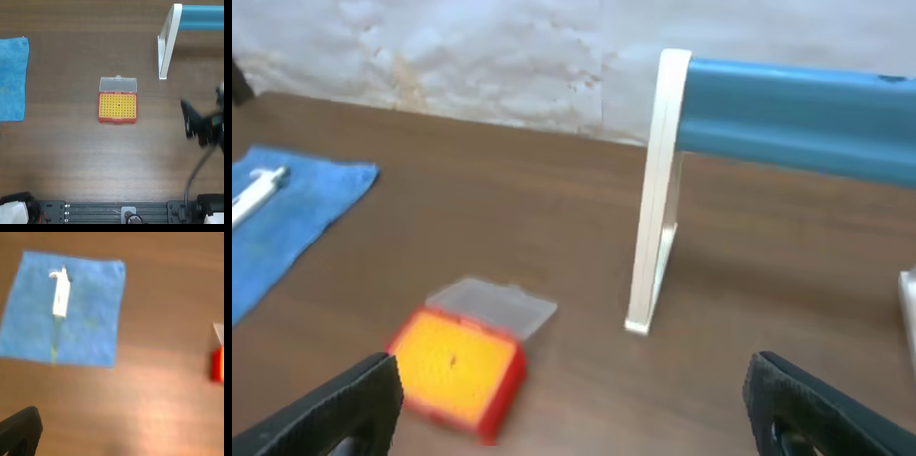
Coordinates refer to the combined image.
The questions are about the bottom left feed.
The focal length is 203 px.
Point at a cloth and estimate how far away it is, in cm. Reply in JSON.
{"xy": [87, 313], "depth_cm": 52.9}
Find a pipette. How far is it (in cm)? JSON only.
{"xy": [61, 292], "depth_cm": 51.8}
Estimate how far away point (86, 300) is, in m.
0.538
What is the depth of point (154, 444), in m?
0.458
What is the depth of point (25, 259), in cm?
55.7
